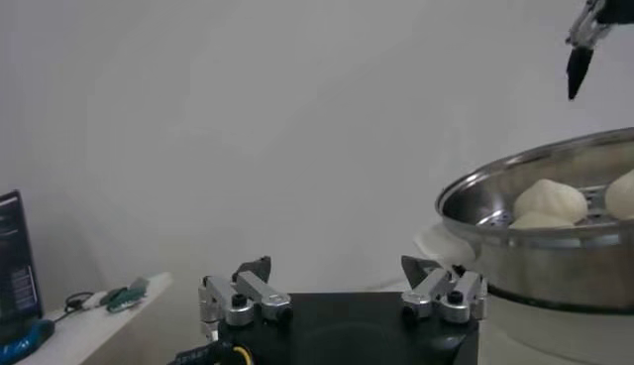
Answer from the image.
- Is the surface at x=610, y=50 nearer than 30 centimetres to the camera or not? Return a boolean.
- false
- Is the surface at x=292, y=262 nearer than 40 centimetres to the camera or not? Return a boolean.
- false
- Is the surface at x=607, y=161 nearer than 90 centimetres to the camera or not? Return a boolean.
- true
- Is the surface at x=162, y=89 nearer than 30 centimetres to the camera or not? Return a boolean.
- false
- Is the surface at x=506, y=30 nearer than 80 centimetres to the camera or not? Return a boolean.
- true
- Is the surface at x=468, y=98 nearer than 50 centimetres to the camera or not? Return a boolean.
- false
